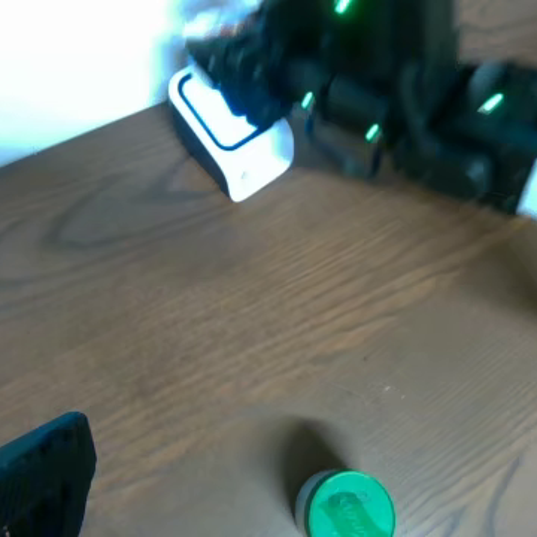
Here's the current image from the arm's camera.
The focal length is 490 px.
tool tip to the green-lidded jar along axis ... 6.9 in
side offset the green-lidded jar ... 0.7 in to the right
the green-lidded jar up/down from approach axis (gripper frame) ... 9.4 in down
